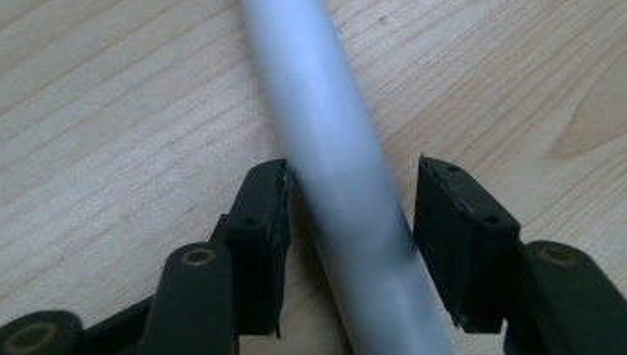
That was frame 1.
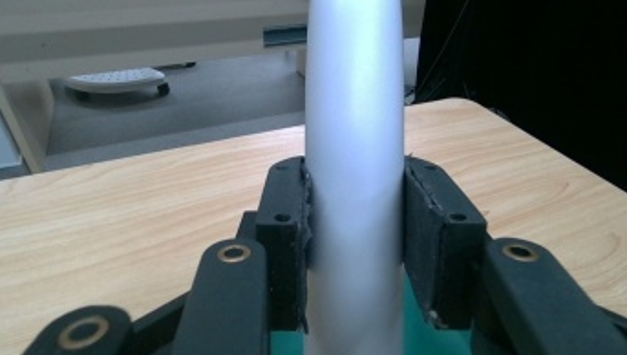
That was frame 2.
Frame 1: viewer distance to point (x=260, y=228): 69 mm
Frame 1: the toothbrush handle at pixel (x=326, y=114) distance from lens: 102 mm
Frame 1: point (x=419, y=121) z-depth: 123 mm
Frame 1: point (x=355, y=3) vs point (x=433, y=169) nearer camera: point (x=433, y=169)
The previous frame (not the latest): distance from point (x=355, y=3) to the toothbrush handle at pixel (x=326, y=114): 44 mm
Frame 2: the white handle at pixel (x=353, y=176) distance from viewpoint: 91 mm
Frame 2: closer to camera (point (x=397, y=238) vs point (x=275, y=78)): point (x=397, y=238)
